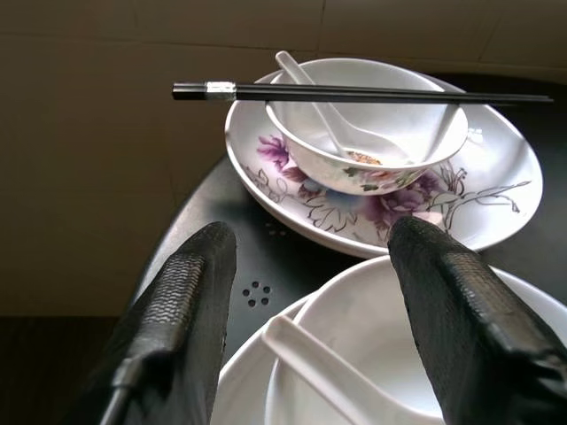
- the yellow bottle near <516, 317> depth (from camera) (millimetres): Not in the image.
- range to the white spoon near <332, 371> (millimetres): 129
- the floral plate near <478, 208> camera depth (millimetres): 242
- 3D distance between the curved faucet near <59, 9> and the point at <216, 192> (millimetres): Not visible.
